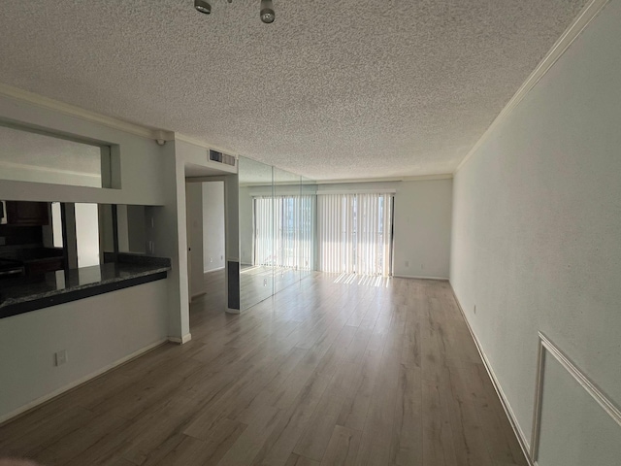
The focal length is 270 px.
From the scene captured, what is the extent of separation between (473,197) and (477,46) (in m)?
2.59

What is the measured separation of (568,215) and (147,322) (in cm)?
371

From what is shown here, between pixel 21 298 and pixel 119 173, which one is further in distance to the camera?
pixel 119 173

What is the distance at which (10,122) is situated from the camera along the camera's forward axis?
2033 millimetres

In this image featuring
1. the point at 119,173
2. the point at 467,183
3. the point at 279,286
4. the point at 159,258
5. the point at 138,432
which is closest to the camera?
the point at 138,432

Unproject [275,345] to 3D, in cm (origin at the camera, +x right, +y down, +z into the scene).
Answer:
(-42, 132, 316)

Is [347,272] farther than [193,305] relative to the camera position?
Yes

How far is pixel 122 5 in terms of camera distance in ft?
3.87

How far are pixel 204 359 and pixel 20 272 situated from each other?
2.90 meters

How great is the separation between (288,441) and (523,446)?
1.51m

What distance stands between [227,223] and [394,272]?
4.43 m

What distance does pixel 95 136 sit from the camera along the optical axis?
2.48 meters

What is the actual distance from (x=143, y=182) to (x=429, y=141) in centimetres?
339

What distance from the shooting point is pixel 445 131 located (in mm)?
2971

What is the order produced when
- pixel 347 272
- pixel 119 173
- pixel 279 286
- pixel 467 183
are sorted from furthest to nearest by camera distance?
pixel 347 272 → pixel 279 286 → pixel 467 183 → pixel 119 173

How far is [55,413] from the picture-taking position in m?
2.06

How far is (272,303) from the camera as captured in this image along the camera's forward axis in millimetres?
4734

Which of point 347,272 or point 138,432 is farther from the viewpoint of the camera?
point 347,272

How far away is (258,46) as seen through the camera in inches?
57.1

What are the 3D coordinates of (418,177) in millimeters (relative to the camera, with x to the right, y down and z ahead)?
(2553, -1317, 6344)

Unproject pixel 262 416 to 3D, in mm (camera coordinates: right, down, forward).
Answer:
(-362, 1385, 2025)

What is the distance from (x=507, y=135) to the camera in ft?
7.40

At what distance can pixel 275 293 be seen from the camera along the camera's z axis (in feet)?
17.4
